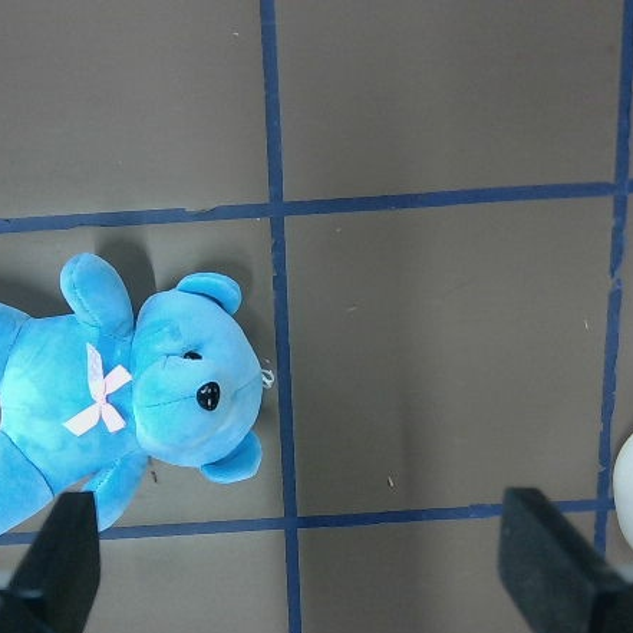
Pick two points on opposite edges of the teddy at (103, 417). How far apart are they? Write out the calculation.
Real size ≈ 15.4 cm
Edge pixels: (62, 268), (127, 502)
Size in pixels = √((127 − 62)² + (502 − 268)²) = 243 px
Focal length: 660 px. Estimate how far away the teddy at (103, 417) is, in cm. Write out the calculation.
Distance = focal length × real size ÷ size in pixels = 660 × 15.4 ÷ 243 = 41.8 cm
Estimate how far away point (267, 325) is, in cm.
47.1
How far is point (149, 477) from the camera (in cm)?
48.6
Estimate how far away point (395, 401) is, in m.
0.481
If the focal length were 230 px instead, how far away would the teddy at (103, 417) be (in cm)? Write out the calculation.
Distance = focal length × real size ÷ size in pixels = 230 × 15.4 ÷ 243 = 14.6 cm
